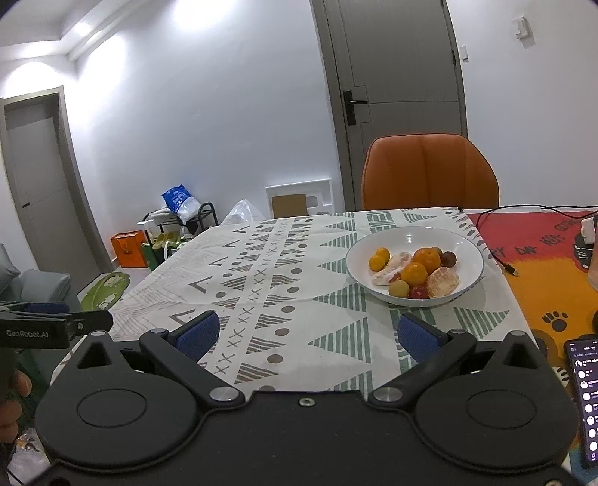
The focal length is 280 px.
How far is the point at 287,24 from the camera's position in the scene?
139.5 centimetres

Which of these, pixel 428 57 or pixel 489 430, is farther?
pixel 428 57

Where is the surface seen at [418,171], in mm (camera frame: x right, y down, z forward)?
(368, -249, 849)

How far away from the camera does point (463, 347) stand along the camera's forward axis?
0.241ft

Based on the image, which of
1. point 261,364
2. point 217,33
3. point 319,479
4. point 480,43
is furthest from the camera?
point 217,33

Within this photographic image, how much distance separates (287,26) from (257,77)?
0.42 metres

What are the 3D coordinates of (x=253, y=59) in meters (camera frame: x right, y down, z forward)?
(-0.358, -1.257, 1.542)

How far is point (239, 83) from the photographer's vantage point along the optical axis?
1.63m

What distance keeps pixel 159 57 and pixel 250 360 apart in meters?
2.33

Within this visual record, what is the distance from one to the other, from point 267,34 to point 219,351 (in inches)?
75.36

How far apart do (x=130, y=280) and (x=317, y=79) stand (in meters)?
2.24

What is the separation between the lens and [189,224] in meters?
2.04

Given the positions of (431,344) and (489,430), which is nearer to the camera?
(489,430)

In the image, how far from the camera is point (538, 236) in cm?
43.5

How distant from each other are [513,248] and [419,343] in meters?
0.47

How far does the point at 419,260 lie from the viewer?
1.257 feet

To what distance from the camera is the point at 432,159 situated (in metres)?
0.84

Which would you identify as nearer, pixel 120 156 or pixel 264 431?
pixel 264 431

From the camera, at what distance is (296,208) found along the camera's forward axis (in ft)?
6.32

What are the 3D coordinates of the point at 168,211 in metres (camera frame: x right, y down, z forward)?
(-1.101, -0.286, 2.008)

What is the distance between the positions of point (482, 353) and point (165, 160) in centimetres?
237.4

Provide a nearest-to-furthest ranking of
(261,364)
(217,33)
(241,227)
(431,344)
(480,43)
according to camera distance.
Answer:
1. (431,344)
2. (261,364)
3. (241,227)
4. (480,43)
5. (217,33)

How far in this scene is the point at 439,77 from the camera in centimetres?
139.8
